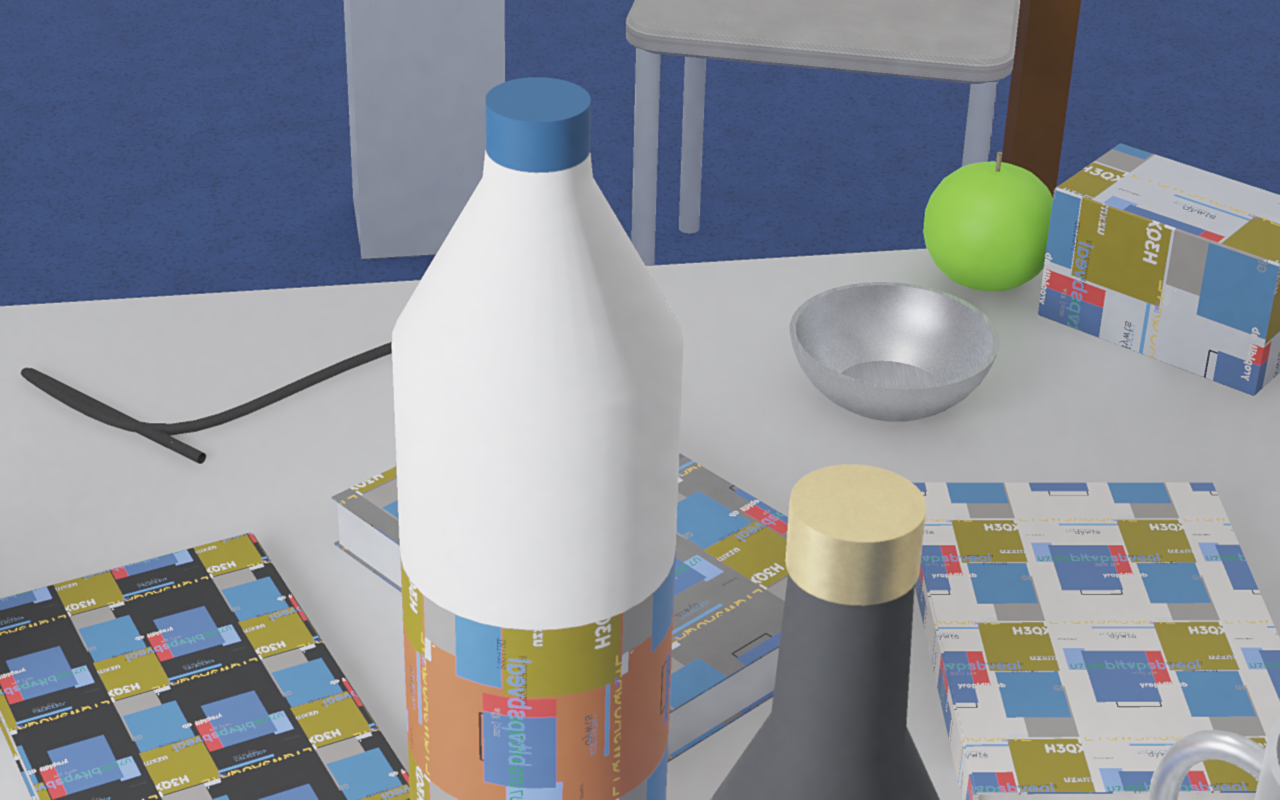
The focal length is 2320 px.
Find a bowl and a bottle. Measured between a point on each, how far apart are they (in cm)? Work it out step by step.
Bowl: at (893, 348), depth ≈ 113.9 cm
Bottle: at (537, 481), depth ≈ 67.8 cm
Gap across the image ≈ 16.2 cm
Depth gap = 113.9 − 67.8 = 46.1 cm
Straight-line distance = √(gap across the image² + depth gap²) = √(16.2² + 46.1²) = 48.9 cm
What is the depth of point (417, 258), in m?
3.101
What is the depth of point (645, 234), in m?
2.756
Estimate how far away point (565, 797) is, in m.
0.745
